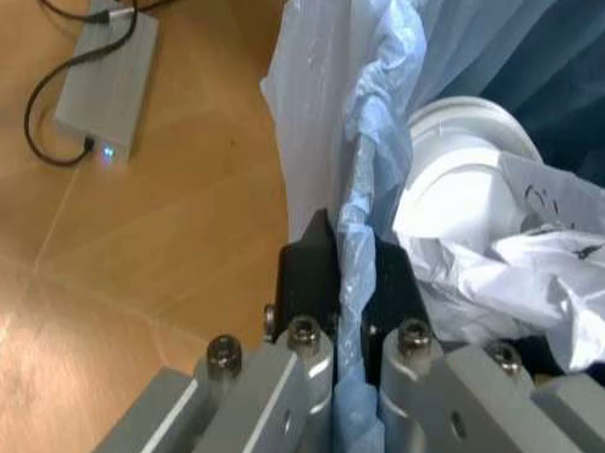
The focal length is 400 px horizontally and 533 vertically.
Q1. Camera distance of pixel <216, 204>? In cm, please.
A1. Seen from the camera, pixel <216, 204> lies at a depth of 81.8 cm.

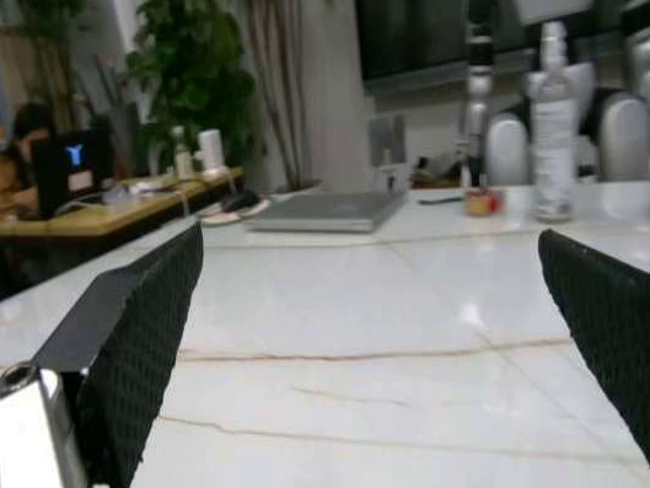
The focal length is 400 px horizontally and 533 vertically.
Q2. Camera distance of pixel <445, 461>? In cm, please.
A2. Seen from the camera, pixel <445, 461> lies at a depth of 24.0 cm.

